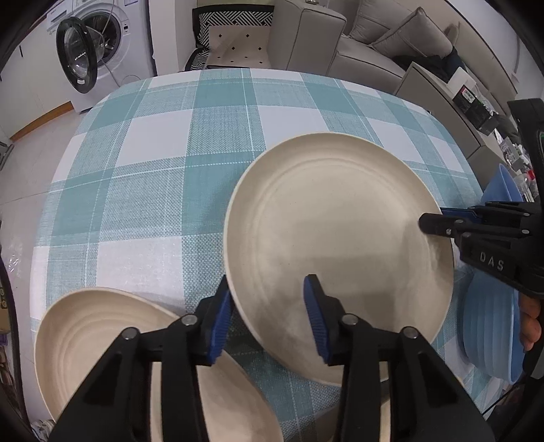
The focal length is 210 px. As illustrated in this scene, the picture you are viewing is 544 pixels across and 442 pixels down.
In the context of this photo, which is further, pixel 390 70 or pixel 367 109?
pixel 390 70

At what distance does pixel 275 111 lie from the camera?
0.692 feet

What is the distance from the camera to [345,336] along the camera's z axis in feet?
0.223

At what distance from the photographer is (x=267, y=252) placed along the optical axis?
0.138 metres

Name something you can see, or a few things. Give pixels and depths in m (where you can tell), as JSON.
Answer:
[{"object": "cushioned chair", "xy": [238, 37]}, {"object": "cream bowl", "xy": [102, 333]}, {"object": "checked tablecloth", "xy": [153, 170], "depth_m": 0.159}, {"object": "grey sofa", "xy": [374, 44]}, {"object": "cream plate", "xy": [340, 245], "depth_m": 0.152}, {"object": "washing machine", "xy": [99, 51]}]

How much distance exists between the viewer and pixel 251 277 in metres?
0.126

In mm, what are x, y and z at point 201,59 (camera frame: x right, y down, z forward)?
(-463, -1111, 1008)

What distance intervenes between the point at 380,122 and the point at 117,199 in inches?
12.94

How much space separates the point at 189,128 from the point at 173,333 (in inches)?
7.42

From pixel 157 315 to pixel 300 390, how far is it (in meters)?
0.105

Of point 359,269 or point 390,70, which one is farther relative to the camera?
point 390,70

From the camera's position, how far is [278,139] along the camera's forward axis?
0.191 meters

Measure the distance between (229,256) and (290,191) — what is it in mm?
72

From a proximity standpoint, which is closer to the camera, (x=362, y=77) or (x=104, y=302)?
(x=104, y=302)

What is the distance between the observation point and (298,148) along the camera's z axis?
15.8cm

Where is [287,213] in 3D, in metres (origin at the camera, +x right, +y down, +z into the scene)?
(0.012, -0.009, 0.152)

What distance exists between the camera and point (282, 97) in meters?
0.225

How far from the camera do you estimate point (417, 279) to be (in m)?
0.145
